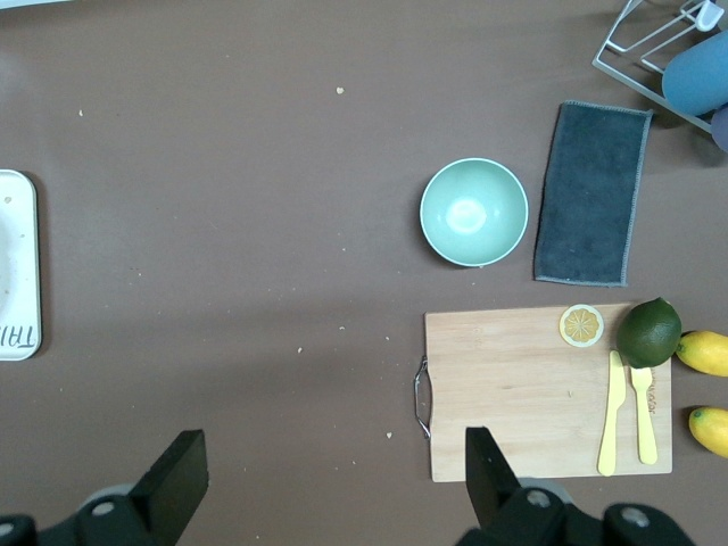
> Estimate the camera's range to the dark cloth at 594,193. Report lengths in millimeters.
around 583 mm
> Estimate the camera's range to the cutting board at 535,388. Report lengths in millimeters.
around 594 mm
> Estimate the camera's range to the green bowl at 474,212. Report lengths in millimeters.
around 583 mm
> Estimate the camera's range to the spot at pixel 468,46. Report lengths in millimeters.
around 579 mm
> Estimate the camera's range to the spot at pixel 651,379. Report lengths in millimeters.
around 585 mm
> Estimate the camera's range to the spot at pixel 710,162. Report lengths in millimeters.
around 580 mm
